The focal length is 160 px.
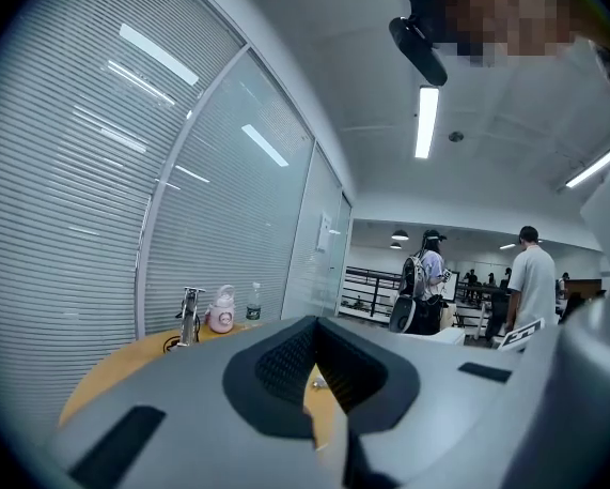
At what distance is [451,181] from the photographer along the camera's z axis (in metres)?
2.467

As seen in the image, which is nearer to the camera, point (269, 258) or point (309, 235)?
point (269, 258)

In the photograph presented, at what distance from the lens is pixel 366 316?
2.998 metres

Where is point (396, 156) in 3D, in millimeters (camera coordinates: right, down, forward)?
(1921, -1856, 2830)

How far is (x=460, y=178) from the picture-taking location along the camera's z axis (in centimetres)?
236.3

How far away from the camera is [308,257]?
5.717ft

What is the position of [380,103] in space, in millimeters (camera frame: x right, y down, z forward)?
(1131, -2167, 1817)

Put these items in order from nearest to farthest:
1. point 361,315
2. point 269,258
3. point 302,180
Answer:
point 269,258 < point 302,180 < point 361,315

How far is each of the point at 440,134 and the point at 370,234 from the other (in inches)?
127.19

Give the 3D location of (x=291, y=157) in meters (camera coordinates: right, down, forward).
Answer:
(-0.122, -0.718, 1.237)

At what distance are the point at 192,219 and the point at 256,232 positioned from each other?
43.1 cm

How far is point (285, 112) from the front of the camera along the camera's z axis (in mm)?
1076

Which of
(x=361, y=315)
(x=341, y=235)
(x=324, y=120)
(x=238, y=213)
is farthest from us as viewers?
(x=361, y=315)

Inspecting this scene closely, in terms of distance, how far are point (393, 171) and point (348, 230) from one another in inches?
67.37

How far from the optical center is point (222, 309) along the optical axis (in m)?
0.615

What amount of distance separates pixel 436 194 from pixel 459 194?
0.519 metres

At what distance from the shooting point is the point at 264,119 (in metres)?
0.912

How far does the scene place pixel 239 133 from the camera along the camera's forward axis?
2.573 feet

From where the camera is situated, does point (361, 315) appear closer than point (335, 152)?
No

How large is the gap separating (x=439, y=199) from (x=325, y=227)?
2.581 m

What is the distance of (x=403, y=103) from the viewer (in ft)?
5.517

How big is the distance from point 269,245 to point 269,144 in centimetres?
71.8

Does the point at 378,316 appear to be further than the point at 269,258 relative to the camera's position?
Yes
